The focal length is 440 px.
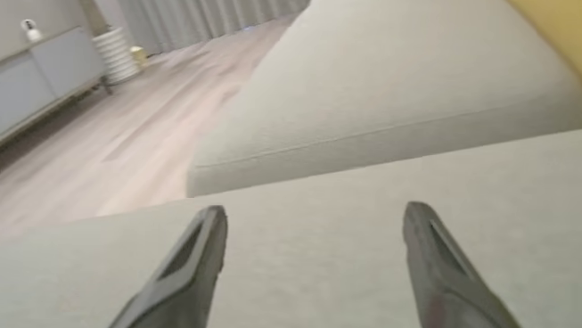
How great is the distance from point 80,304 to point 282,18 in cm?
360.2

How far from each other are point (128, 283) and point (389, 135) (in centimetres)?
34.2

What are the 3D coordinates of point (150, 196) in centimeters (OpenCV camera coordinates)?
(-46.0, 10.8, 145.4)

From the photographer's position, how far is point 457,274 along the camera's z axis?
82mm

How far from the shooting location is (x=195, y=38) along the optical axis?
4017 mm

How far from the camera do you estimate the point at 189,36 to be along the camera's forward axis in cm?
402.6

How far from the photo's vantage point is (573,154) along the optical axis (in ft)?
1.010

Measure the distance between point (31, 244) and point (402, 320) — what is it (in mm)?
448

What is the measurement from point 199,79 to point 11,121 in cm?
103.3

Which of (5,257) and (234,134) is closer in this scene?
(5,257)

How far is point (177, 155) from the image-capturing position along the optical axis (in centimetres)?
168.6

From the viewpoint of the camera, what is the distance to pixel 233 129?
2.184 feet

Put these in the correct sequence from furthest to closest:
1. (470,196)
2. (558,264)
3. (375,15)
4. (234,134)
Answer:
(375,15) > (234,134) > (470,196) > (558,264)

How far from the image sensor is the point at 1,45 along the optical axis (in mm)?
2796

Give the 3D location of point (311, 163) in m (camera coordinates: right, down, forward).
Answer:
(0.027, 0.000, 0.575)

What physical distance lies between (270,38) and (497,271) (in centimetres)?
301.4

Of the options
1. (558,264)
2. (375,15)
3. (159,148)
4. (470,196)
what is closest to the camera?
(558,264)

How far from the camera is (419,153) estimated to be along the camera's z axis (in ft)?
1.736

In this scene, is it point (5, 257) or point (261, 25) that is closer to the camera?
point (5, 257)

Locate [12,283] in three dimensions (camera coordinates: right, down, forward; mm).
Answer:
(-267, 115, 423)

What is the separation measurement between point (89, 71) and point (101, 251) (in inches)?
116.27

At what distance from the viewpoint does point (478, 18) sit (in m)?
0.727

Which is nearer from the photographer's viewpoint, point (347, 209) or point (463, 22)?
point (347, 209)
